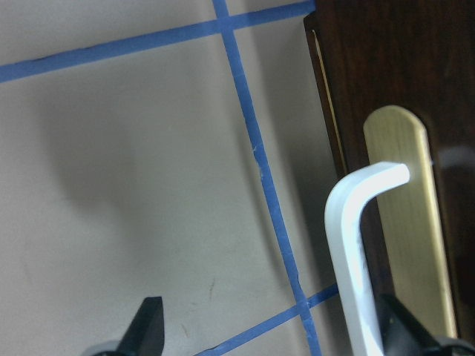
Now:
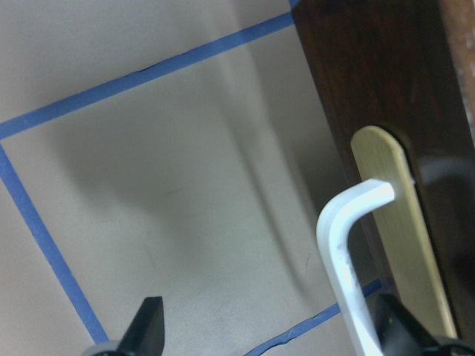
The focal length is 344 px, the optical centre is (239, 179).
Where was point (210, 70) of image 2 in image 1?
[119, 69]
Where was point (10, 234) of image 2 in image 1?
out of view
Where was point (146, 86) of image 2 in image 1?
[41, 77]
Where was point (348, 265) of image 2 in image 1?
moved
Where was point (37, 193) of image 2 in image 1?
out of view
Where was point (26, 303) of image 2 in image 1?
out of view
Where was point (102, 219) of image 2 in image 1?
out of view
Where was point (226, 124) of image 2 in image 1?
[133, 131]
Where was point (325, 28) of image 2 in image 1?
moved
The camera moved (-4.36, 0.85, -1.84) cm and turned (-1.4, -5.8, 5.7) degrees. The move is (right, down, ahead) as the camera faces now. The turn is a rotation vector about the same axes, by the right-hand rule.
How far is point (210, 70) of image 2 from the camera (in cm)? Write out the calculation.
In image 1: (119, 69)
Lens distortion: small
Without the rotation = (119, 69) rotated by (1.4, 5.8, -5.7) degrees = (146, 74)
Disparity in x = 146 - 210 = -64 px
Pixels from centre = 146 - 239 = -93 px
Depth = (focal length × move right - pixels from centre × move ahead) / disparity = (344 × (-4.36) - (-93) × (-1.84)) / (-64) = (-1499.84 - 171.12) / (-64) = -1670.96 / (-64) = 26.1 cm
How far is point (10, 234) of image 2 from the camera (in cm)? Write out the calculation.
In image 1: out of view, so can't triangulate
Estimated depth ≈ 23.8 cm
